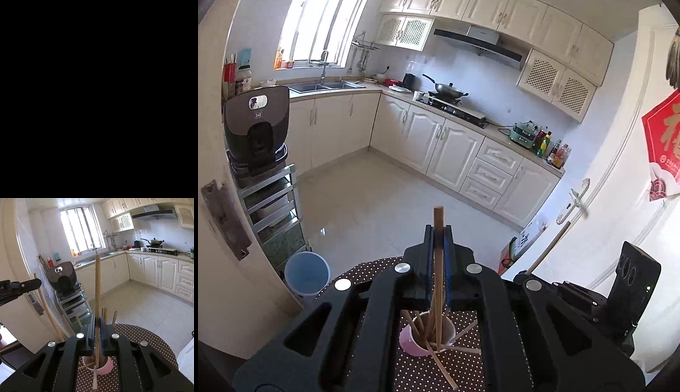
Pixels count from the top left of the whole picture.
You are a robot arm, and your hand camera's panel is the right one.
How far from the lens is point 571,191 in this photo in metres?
0.634

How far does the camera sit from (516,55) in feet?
3.965

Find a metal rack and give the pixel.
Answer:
(272, 203)

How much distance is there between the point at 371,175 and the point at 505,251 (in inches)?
54.94

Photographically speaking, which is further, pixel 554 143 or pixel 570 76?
pixel 554 143

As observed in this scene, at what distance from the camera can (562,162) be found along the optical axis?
59.49 inches

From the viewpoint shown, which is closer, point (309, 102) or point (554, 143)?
point (309, 102)

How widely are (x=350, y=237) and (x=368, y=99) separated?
1.317 m

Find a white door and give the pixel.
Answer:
(608, 209)

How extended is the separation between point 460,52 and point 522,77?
779 millimetres

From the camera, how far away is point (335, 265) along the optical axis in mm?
983

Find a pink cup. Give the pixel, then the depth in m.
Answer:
[428, 338], 0.265 m

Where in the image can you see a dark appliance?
(258, 127)

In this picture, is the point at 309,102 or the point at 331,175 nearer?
the point at 309,102

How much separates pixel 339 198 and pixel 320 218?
0.260 meters

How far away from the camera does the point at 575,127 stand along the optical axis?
1.489m

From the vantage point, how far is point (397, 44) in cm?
167.5

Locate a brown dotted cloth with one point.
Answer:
[462,374]

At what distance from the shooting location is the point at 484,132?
1597 millimetres

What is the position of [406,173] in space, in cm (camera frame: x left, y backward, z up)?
(34.2, -201.5, 23.2)

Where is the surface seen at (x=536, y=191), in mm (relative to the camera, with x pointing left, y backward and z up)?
(-904, -1618, 25)

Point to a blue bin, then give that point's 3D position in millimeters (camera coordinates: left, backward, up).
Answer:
(307,272), at (671, -765, -411)

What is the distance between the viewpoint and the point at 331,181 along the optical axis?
1510 mm
